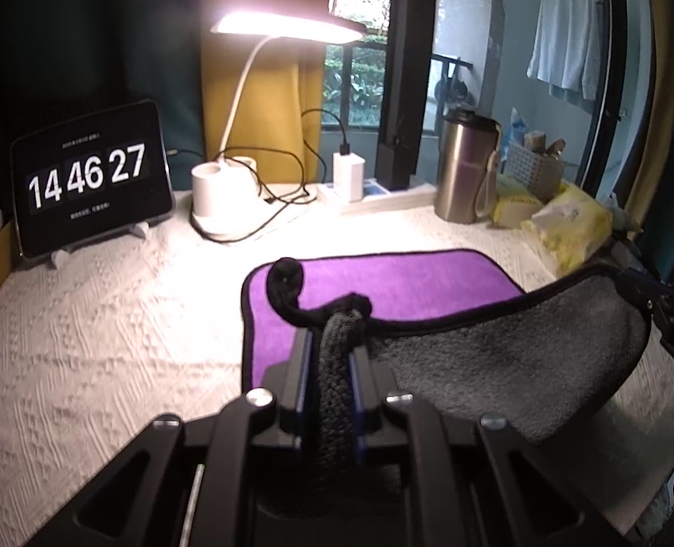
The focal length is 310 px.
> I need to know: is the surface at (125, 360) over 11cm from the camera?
yes
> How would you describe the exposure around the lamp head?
Very bright and overexposed.
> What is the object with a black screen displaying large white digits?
It is a tablet-like display showing a digital clock.
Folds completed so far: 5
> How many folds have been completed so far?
Five folds have been completed so far.
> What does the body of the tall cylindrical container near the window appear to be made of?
It appears to be made of metal.
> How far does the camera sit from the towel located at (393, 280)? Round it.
about 32cm
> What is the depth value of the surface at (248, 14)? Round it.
about 16cm
